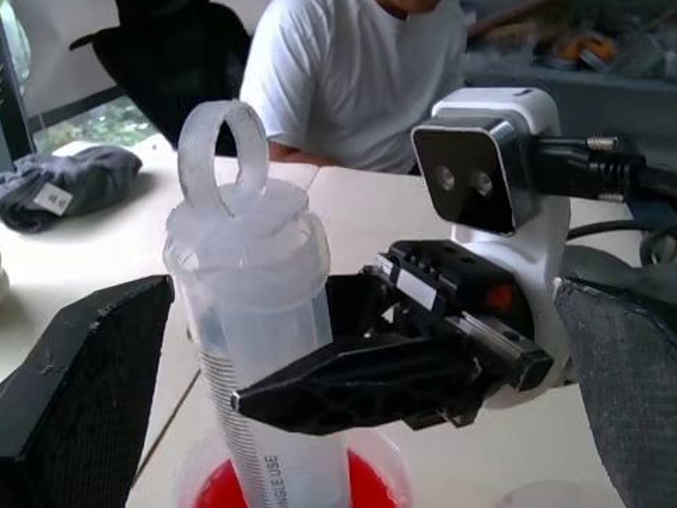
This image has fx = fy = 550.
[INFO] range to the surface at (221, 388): 16.5 centimetres.
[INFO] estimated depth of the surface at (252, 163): 15.2 centimetres.
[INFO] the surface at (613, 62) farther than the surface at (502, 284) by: 125.0 centimetres.
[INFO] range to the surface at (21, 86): 97.9 centimetres.
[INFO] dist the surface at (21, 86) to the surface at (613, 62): 138.0 centimetres.
